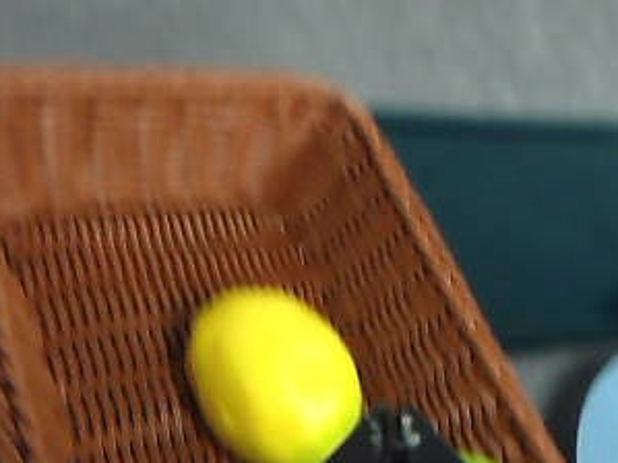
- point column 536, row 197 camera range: 0.551 meters.
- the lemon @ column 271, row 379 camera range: 0.331 meters.
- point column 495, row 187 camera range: 0.542 meters.
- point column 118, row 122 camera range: 0.401 meters.
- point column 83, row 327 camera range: 0.375 meters.
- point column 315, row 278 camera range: 0.437 meters.
